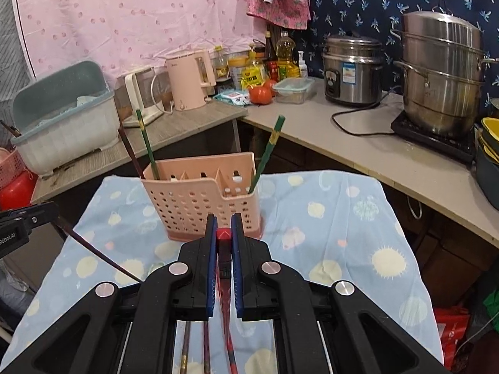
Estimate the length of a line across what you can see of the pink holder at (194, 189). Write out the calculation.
Actual size: about 12.4 cm
Edge pixels: (197, 157), (204, 228)
Size in pixels = sqrt((204 - 197)^2 + (228 - 157)^2) = 71 px
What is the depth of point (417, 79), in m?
0.432
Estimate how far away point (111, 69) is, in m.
0.847
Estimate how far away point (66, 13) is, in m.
0.646
